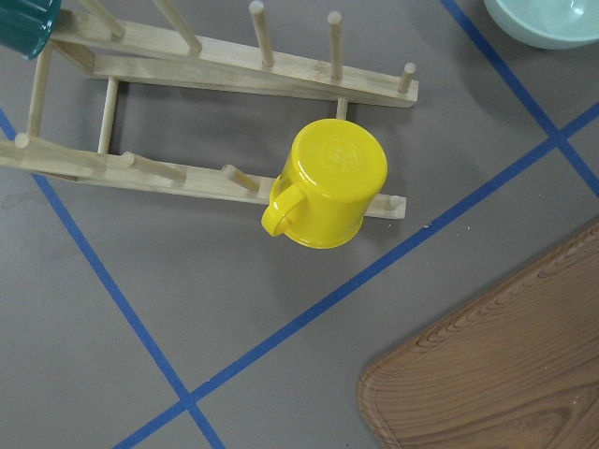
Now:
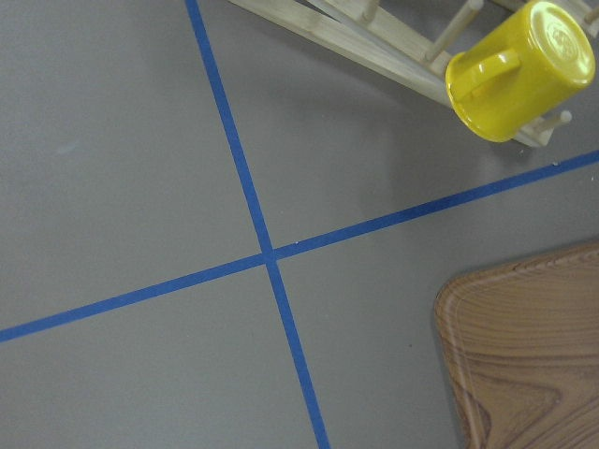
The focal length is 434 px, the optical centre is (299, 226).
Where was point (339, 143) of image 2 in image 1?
[217, 275]
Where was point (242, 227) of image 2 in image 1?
[156, 382]
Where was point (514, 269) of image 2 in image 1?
[417, 344]
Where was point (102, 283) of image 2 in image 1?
out of view
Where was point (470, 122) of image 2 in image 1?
[307, 242]
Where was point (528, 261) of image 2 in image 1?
[429, 330]
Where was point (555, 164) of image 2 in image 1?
[426, 226]
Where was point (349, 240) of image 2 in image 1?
[256, 363]
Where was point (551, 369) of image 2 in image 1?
[488, 431]
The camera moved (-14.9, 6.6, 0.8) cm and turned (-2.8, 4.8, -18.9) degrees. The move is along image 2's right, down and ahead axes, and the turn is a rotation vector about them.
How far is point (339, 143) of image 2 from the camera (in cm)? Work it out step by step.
Match in image 1: (217, 275)
Lens distortion: small
Corrected for the turn = (217, 275) rotated by (2.8, -4.8, 18.9) degrees = (171, 219)
Parallax in x = 171 - 339 = -168 px
Pixels from centre = 171 - 299 = -128 px
Depth = (focal length · move right - pixels from centre · move ahead) / parallax = (434 · (-14.9) - (-128) · 0.8) / (-168) = (-6466.6 - (-102.4)) / (-168) = -6364.2 / (-168) = 37.9 cm
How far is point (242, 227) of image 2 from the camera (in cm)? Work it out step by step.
Match in image 1: (156, 382)
Lens distortion: small
Corrected for the turn = (156, 382) rotated by (2.8, -4.8, 18.9) degrees = (76, 302)
Parallax in x = 76 - 242 = -166 px
Pixels from centre = 76 - 299 = -223 px
Depth = (focal length · move right - pixels from centre · move ahead) / parallax = (434 · (-14.9) - (-223) · 0.8) / (-166) = (-6466.6 - (-178.4)) / (-166) = -6288.2 / (-166) = 37.9 cm
